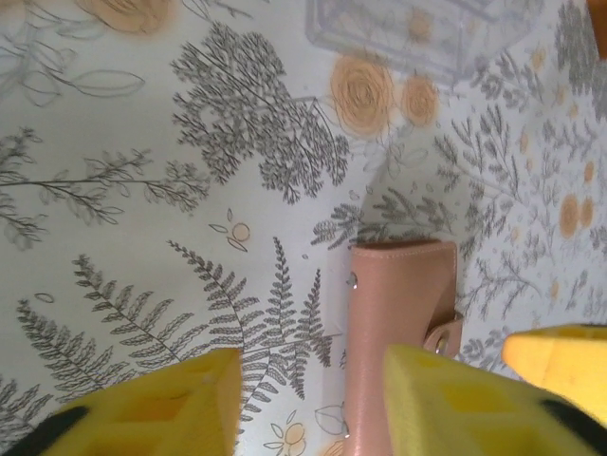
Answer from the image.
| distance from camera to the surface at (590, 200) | 354 millimeters |
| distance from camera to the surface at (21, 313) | 110 millimeters |
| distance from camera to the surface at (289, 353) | 168 millimeters |
